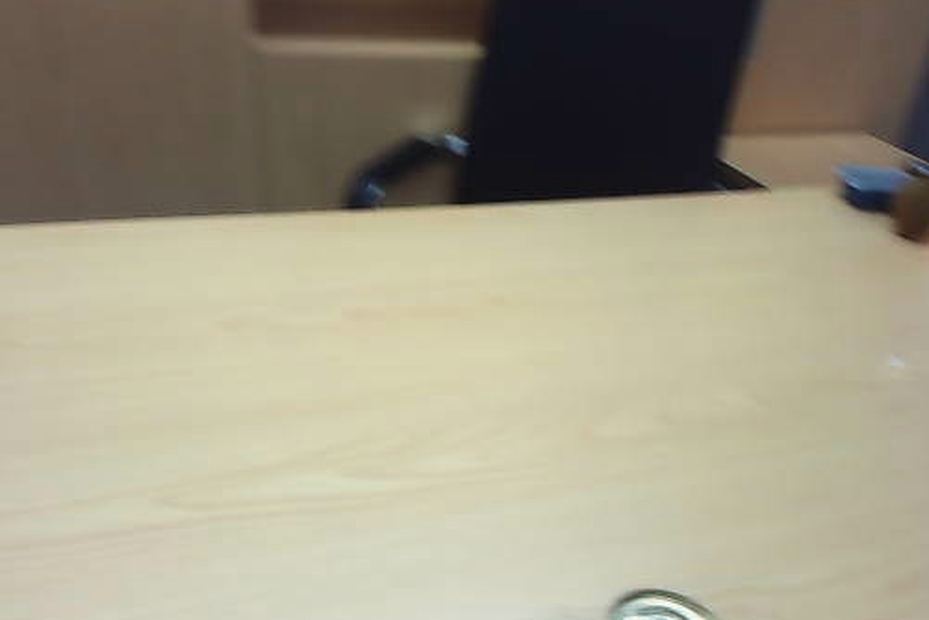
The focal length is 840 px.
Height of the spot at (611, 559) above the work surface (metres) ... 0.000
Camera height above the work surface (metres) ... 0.366
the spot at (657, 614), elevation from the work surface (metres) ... 0.071
